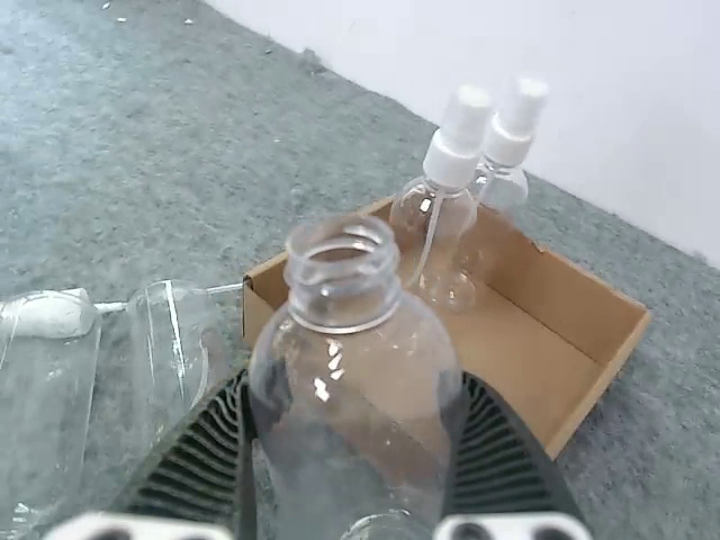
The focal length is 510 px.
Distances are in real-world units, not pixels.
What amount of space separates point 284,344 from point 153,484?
0.033 m

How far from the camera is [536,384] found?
293 millimetres

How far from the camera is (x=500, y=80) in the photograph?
1.407 feet

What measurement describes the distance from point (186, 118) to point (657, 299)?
1.261 ft

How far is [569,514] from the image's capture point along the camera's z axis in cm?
7.7

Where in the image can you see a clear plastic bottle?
(350,372)

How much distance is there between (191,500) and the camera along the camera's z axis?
8.2cm

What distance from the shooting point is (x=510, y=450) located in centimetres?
9.2

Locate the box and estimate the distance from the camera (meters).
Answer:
[579, 276], 0.290 meters

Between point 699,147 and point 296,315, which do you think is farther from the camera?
point 699,147

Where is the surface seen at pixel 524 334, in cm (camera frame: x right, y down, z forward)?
(9.6, 4.0, 31.7)

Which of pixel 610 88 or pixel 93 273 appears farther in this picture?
pixel 610 88

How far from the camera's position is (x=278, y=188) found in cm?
37.3

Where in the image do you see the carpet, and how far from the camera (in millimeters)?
[114, 135], 380 millimeters

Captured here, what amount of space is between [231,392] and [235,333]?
17.8cm

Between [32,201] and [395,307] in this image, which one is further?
[32,201]

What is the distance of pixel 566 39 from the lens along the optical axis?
1.257 ft

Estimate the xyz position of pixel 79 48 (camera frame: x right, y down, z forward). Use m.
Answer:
(-0.264, -0.200, 0.458)

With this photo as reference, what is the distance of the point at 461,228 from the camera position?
248 mm

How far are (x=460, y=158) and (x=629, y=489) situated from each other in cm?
19.2
